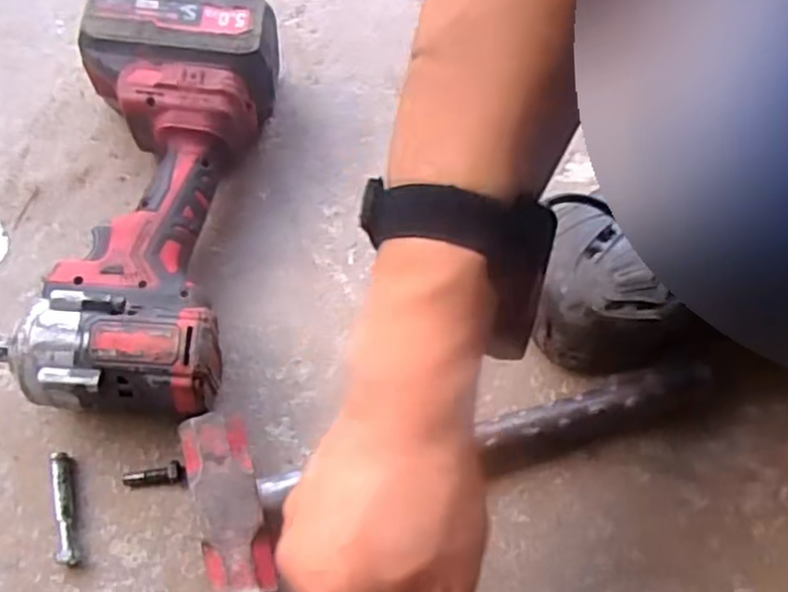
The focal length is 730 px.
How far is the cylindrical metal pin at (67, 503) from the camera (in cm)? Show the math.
Edges: (62, 452), (70, 568)
True span ≈ 7.1 cm
Span in the image = √((70 - 62)² + (568 - 452)²) = 116 px
Depth = focal length · true span / span in the image = 730 · 7.1 / 116 = 44.7 cm
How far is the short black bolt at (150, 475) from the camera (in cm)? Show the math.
Edges: (122, 479), (185, 471)
True span ≈ 3.9 cm
Span in the image = √((185 - 122)² + (479 - 471)²) = 64 px
Depth = focal length · true span / span in the image = 730 · 3.9 / 64 = 44.5 cm
